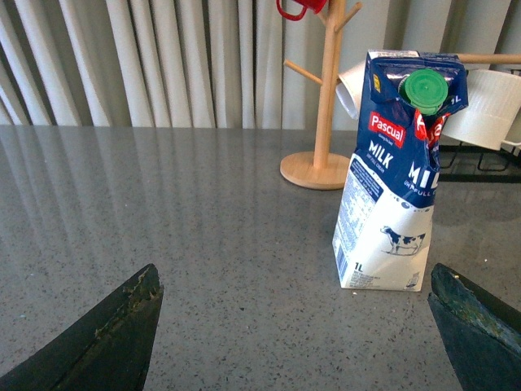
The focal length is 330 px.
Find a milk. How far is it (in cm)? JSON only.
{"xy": [396, 167], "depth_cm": 24.0}
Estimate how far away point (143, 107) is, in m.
0.710
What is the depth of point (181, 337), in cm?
25.5
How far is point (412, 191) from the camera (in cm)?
22.4
